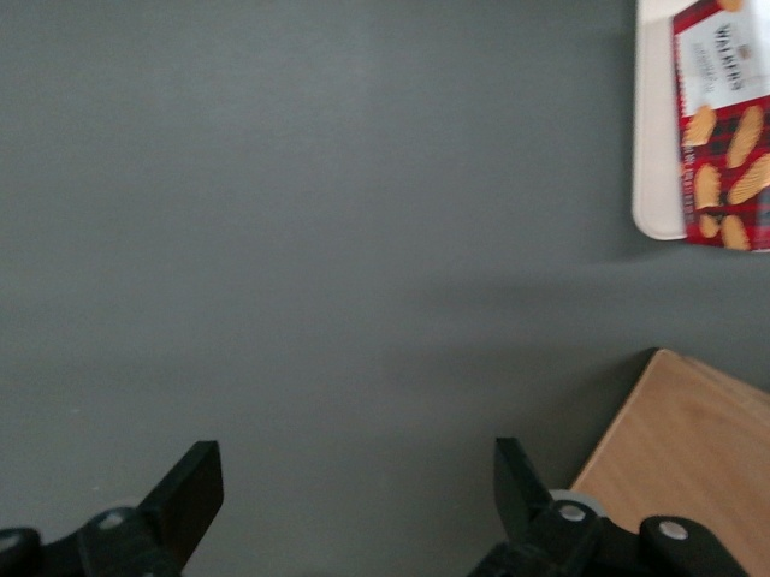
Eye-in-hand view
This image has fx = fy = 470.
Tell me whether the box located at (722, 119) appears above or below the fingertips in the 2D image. In the 2D image, the box located at (722, 119) is above the fingertips.
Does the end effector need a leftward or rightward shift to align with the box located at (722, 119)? Should be right.
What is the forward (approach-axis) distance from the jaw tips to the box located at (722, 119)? 26.3 cm from the fingertips.
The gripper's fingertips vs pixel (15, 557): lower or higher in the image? The gripper's fingertips are higher in the image.
